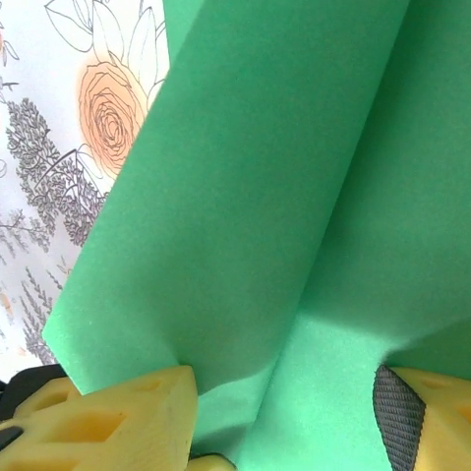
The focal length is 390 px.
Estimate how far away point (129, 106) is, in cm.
11.4
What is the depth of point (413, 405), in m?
0.075
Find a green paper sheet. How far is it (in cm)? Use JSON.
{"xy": [455, 264], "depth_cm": 7.1}
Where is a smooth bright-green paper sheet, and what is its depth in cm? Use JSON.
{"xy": [191, 273], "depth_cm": 7.7}
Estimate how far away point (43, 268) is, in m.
0.199
